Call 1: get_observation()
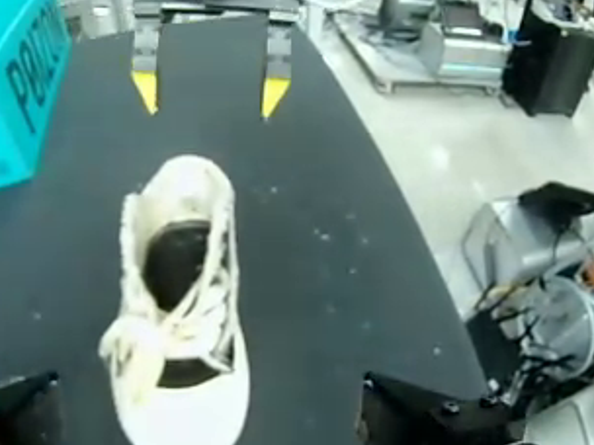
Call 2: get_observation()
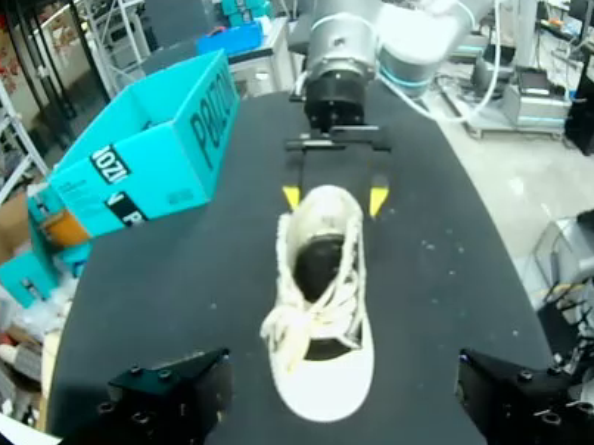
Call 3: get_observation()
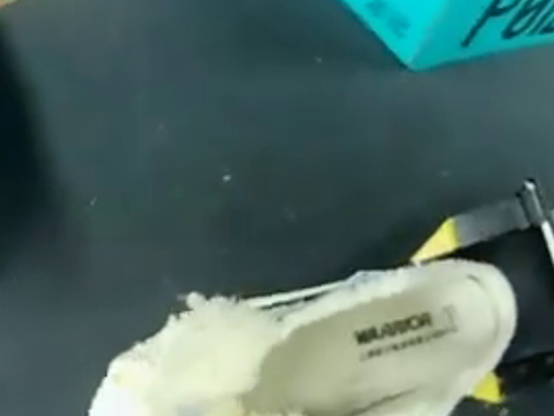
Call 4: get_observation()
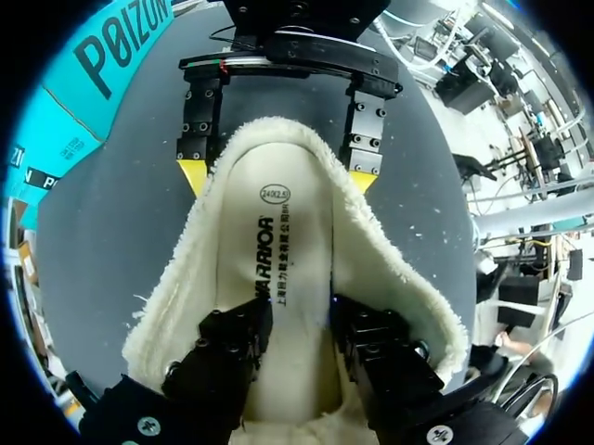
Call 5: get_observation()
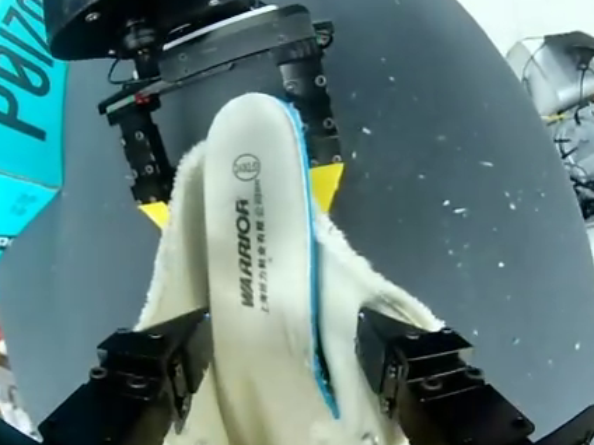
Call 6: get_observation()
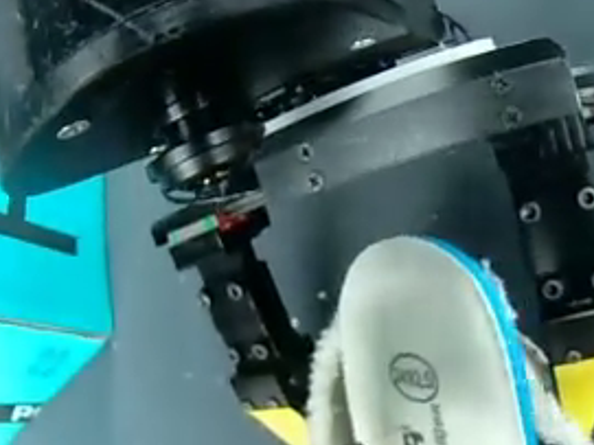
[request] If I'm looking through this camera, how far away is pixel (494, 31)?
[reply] 18.2 cm
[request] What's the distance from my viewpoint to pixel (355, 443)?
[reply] 11.9 cm
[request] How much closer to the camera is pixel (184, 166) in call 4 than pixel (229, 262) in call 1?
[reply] 18.0 cm
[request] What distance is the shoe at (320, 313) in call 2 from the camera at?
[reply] 24.4 cm
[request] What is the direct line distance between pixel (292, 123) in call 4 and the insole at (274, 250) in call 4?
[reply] 7.3 cm
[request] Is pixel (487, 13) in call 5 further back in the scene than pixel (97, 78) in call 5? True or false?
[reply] True
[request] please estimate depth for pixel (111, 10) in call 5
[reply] 6.4 cm
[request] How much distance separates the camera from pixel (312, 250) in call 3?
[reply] 28.6 cm
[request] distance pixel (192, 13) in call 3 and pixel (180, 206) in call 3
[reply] 19.7 cm
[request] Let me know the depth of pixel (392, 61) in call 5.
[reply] 17.7 cm
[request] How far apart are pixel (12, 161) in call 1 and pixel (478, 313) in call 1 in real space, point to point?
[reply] 110.6 cm
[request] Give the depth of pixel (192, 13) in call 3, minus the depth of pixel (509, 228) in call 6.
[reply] 21.4 cm
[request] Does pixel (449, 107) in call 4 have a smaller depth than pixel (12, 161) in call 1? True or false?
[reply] False
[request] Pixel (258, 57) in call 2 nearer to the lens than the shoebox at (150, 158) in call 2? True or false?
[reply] False
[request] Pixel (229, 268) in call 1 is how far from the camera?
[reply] 27.1 cm
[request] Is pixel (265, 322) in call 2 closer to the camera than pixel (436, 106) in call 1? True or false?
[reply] True
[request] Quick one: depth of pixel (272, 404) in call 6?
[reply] 13.9 cm
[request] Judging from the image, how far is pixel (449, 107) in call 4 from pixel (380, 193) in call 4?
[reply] 219.9 cm
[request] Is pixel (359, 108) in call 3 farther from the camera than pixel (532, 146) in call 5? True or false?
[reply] True
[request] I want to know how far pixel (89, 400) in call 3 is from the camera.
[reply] 22.9 cm
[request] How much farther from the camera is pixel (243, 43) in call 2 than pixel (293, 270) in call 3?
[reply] 103.9 cm
